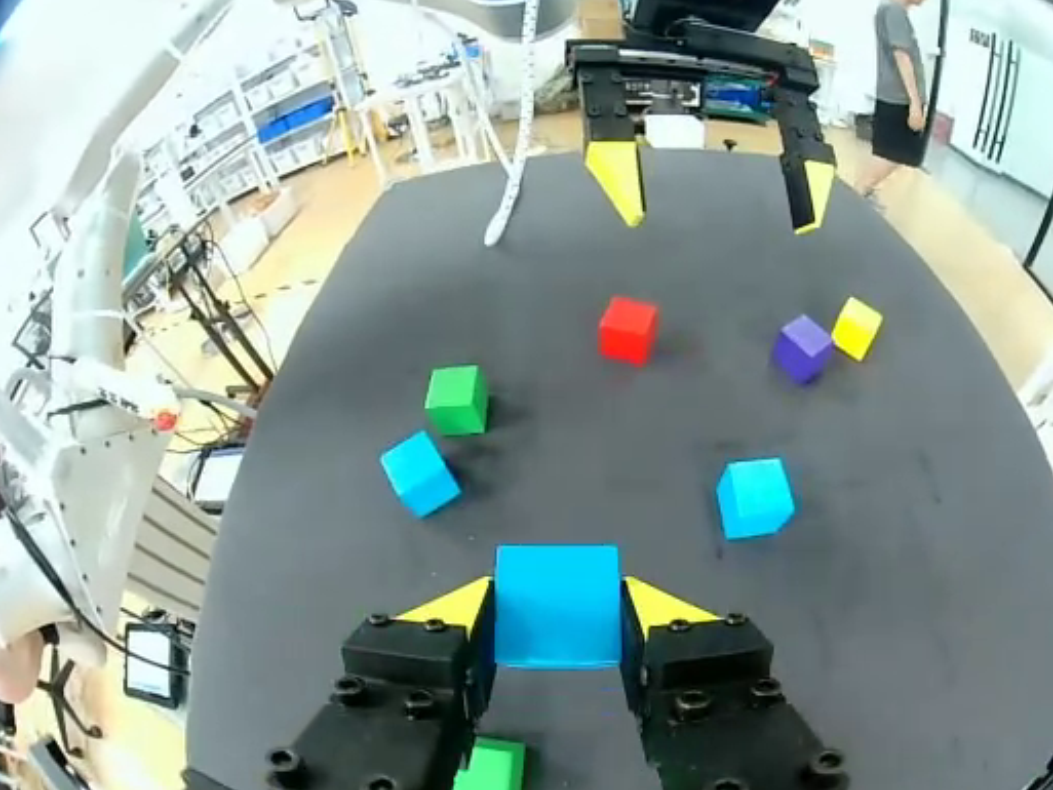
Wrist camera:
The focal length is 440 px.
Q: For a vector drawn from the red cube located at <627, 333> to the green cube located at <458, 388> in image coordinates, does its horizontal component point right or left?
A: left
Q: Which direction, left or right as seen by the camera, moves the red cube located at <627, 333> horizontally farther from the blue cube located at <417, 470>?
A: right
Q: Sweeping the purple cube located at <803, 347> closer to the blue cube located at <417, 470>: fingers go on which side of the purple cube located at <803, 347>, left or right, in the camera view?
A: right
Q: Should someone behind the camera, looking the same way, grab the purple cube located at <803, 347> with their left or right hand if they want to reach across their body?
A: left
